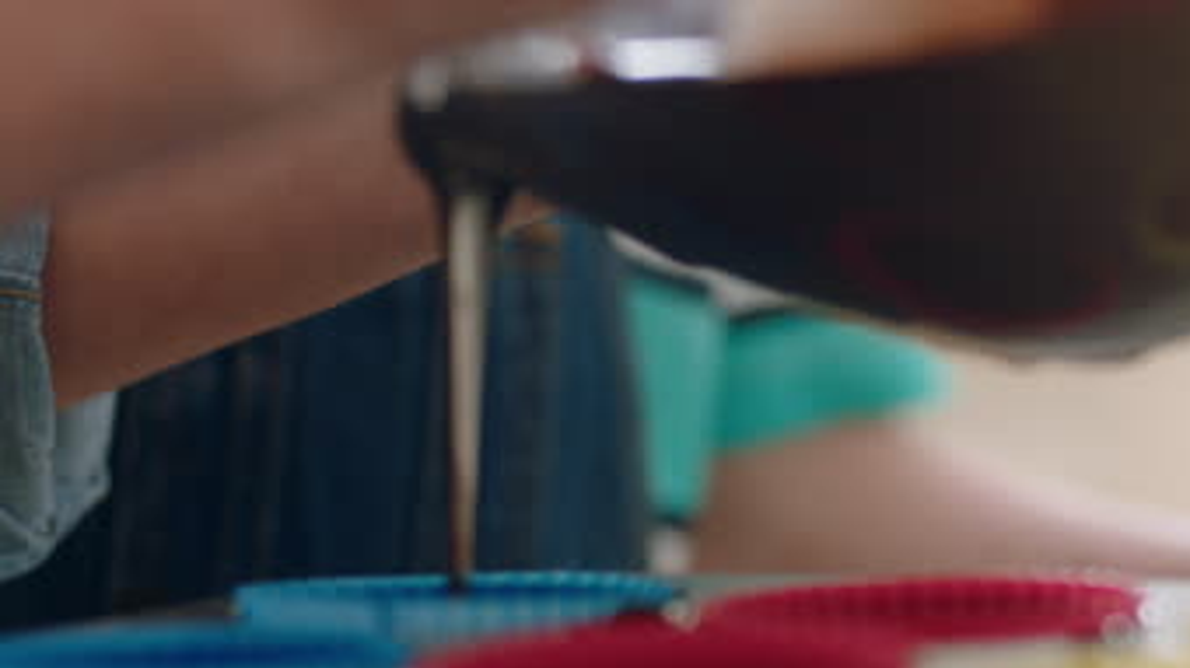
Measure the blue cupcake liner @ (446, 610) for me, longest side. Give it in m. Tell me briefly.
Approximately 0.072 meters.
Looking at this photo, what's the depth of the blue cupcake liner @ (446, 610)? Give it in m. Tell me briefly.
That's 0.450 meters.
